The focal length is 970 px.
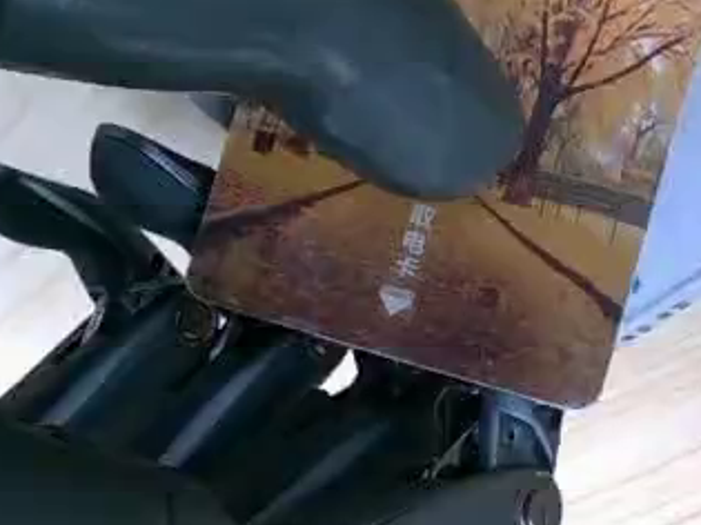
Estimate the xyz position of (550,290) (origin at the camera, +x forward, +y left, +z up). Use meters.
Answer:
(0.120, -0.025, -0.004)

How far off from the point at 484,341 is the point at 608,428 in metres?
0.10

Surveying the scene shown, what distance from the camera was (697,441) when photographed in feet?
0.68

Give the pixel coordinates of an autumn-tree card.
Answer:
(517, 76)

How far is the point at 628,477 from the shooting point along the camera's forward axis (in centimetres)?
21.7

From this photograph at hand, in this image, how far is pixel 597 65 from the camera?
0.12 metres

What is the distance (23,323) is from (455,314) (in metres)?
0.13

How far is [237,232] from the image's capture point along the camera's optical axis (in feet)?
0.40

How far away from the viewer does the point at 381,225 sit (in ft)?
0.40

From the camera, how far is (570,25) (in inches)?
4.51

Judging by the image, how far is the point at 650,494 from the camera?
0.22m

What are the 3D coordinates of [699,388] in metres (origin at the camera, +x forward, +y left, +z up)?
(0.196, -0.074, -0.027)

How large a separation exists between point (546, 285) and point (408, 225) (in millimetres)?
19

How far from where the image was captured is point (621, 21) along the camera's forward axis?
0.11 meters
